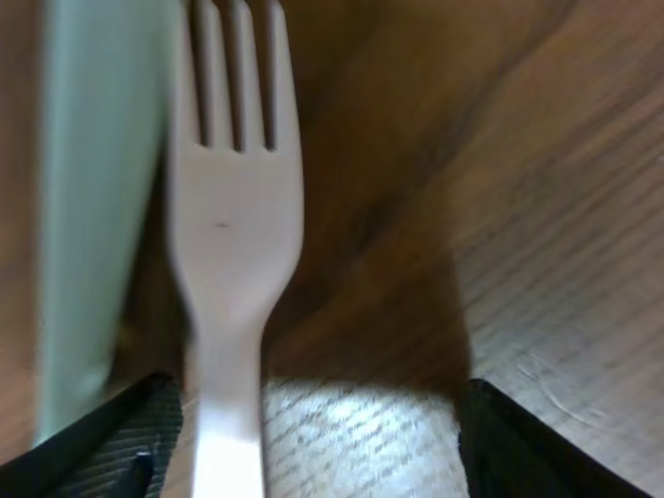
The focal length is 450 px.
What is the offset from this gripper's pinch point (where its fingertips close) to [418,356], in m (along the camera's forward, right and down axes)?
(0.002, 0.022, -0.011)

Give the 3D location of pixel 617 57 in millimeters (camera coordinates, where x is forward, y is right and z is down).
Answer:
(82, 51, -35)

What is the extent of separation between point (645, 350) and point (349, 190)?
0.071 m

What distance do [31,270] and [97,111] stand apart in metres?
0.038

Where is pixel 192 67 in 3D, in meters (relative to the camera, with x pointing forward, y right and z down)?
(0.084, -0.026, -0.034)

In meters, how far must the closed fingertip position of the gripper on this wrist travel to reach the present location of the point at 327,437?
0.011

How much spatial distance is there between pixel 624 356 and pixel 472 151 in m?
0.055

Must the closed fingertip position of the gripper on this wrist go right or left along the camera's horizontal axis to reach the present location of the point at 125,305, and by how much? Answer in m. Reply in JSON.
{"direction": "left", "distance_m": 0.041}

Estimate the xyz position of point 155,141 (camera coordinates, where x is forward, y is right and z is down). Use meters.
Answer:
(0.087, -0.035, -0.021)

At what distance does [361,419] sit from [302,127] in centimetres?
6.4

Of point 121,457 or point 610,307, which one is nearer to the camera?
point 121,457

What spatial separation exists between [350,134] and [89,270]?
6.2 cm

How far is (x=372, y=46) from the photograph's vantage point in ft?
0.269

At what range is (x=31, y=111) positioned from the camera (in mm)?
86

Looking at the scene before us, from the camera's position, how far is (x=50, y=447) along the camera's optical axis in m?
0.064

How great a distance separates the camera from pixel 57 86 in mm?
85

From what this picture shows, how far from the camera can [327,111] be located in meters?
0.085

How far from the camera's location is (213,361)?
0.096 metres

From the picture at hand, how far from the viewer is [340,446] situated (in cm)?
10.3

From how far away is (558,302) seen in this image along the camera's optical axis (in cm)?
9.3

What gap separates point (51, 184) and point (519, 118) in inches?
3.66

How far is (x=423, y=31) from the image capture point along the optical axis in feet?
0.267

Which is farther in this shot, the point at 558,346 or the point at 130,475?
the point at 558,346
